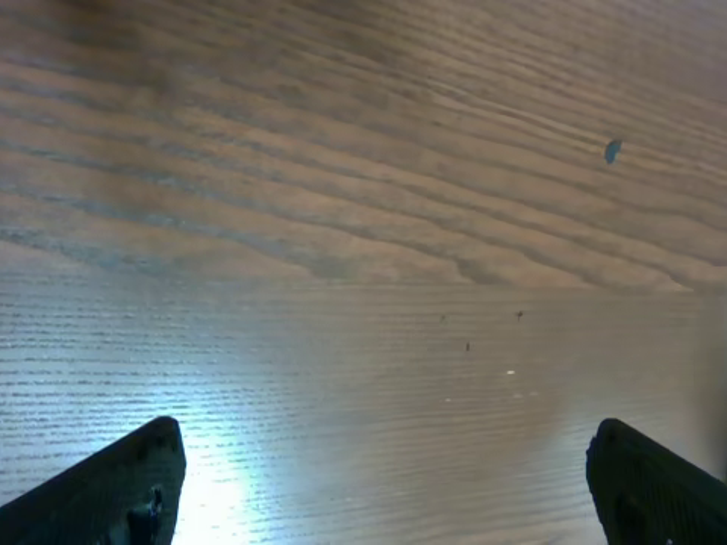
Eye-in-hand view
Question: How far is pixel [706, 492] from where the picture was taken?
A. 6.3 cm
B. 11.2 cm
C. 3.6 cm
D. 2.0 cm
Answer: A

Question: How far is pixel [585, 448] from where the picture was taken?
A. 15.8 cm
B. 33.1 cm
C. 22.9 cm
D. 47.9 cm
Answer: B

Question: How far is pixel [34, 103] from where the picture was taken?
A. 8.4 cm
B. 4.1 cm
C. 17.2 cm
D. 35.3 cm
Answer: C

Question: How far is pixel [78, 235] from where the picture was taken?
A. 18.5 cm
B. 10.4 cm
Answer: A

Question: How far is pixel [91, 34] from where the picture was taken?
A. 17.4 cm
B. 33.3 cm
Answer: A

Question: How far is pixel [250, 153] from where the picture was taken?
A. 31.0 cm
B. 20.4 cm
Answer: B

